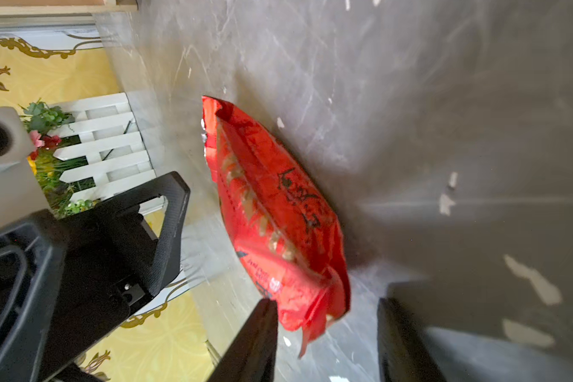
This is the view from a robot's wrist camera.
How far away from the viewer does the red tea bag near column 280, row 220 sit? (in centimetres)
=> 10 cm, roughly.
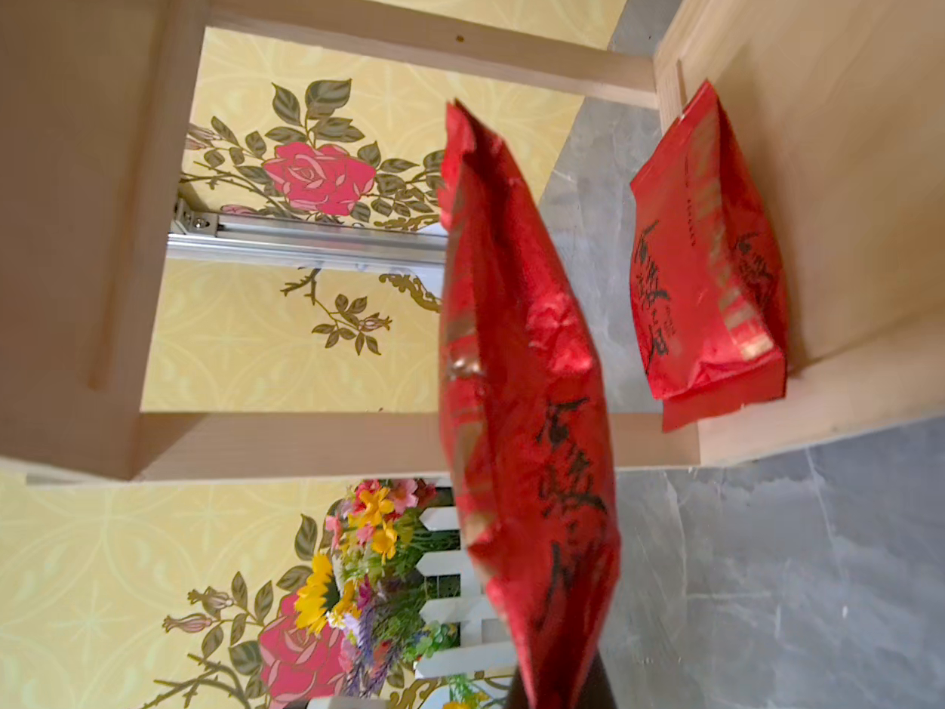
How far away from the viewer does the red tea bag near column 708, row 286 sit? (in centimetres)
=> 16 cm, roughly.
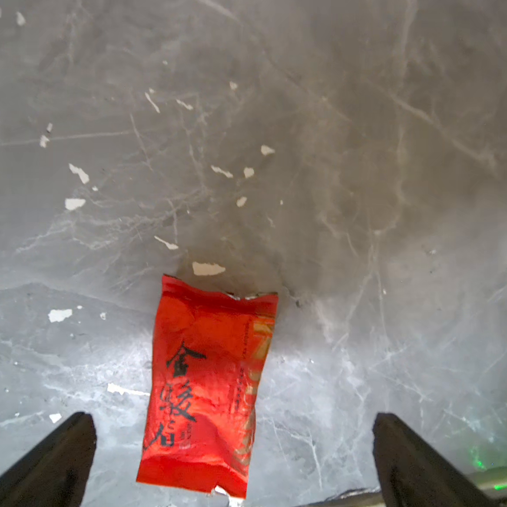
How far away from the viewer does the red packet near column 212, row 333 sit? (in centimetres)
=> 13 cm, roughly.
